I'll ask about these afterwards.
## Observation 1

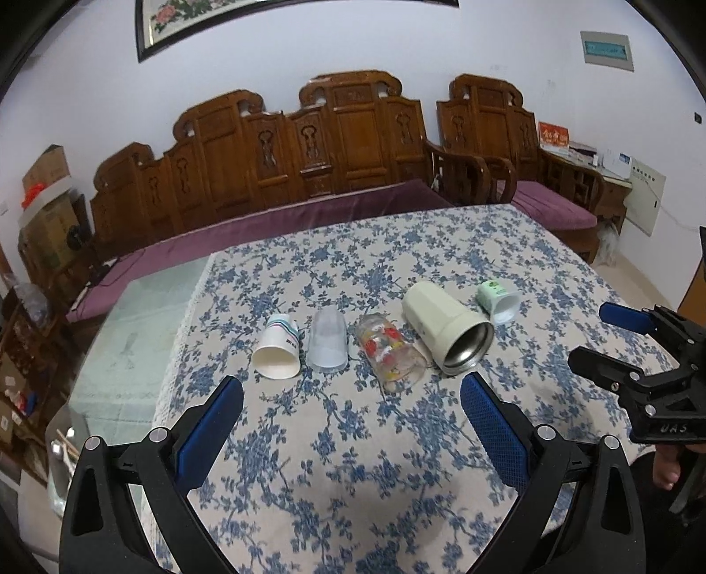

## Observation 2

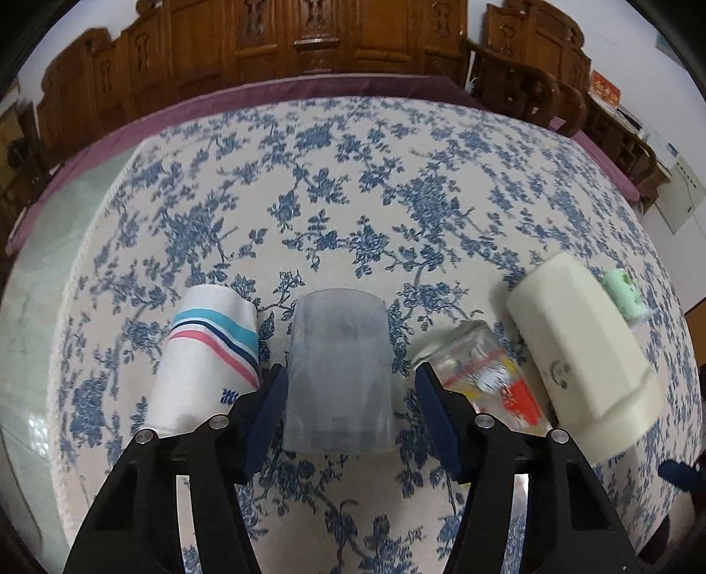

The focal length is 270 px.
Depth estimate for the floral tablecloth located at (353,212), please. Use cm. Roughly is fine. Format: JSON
{"result_cm": 23}

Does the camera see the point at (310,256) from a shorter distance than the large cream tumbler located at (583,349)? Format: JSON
{"result": false}

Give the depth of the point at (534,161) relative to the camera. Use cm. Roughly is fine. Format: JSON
{"result_cm": 32}

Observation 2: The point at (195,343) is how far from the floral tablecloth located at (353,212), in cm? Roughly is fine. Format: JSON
{"result_cm": 17}

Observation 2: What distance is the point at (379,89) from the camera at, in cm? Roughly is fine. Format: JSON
{"result_cm": 65}

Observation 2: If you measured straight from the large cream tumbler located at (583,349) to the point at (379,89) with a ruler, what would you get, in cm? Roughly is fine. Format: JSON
{"result_cm": 86}

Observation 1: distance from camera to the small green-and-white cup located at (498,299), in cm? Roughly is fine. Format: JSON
{"result_cm": 38}

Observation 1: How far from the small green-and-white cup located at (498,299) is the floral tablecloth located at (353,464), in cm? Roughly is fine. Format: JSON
{"result_cm": 32}

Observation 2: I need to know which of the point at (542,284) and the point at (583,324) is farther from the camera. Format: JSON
{"result": "point at (542,284)"}

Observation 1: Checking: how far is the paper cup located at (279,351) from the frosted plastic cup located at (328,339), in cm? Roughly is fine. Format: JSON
{"result_cm": 8}

